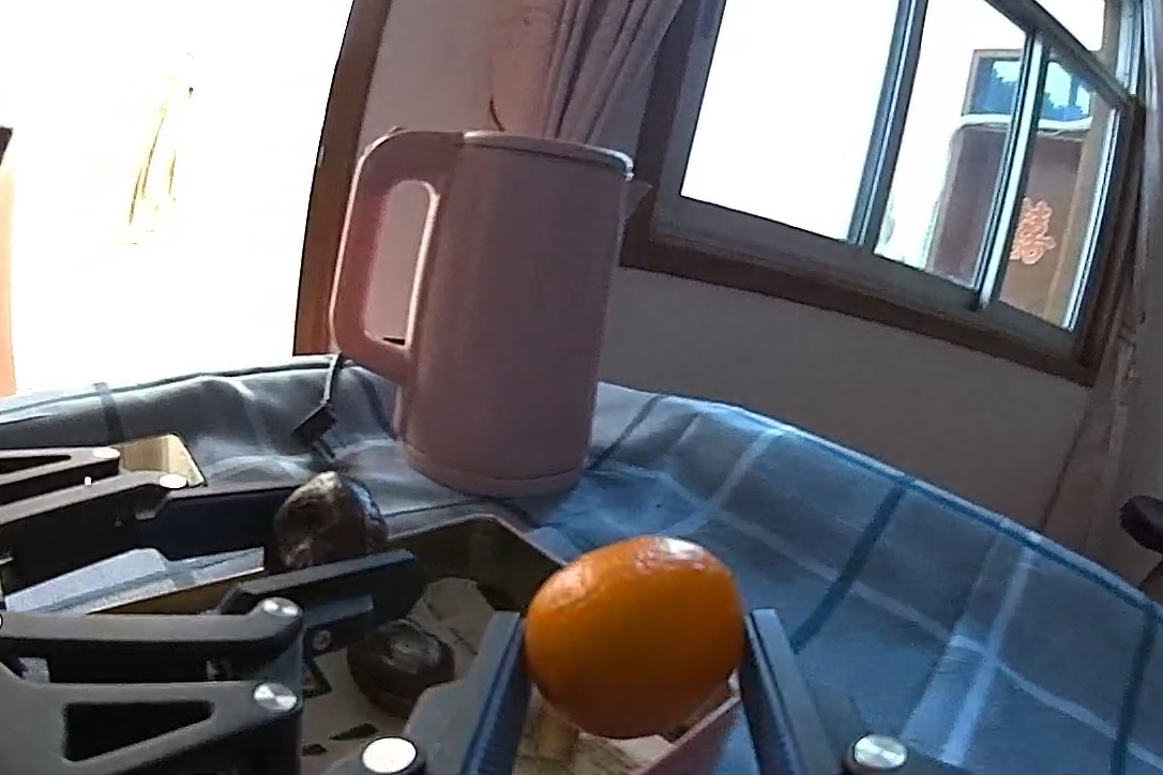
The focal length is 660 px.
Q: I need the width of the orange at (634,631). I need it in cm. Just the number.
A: 3.7
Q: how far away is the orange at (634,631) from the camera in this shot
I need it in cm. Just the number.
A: 10.0
